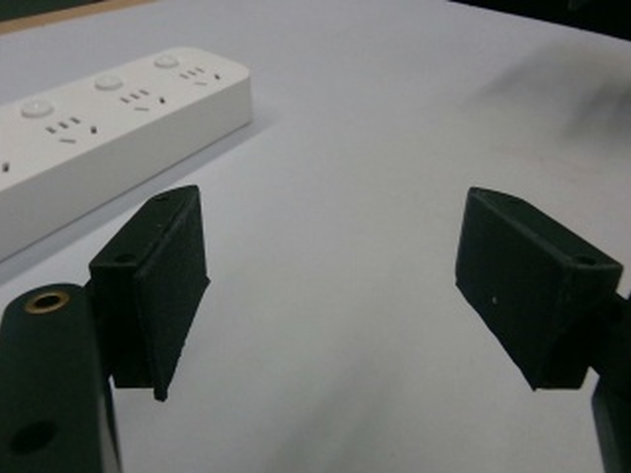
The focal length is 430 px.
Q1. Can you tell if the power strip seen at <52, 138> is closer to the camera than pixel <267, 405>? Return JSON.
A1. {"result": false}

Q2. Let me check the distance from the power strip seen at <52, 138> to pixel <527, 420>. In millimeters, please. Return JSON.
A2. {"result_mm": 227}

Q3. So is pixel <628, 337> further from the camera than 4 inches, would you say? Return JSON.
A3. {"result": false}

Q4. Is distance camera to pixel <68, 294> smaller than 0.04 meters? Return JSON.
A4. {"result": false}

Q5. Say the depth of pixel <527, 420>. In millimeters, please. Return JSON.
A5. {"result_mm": 146}

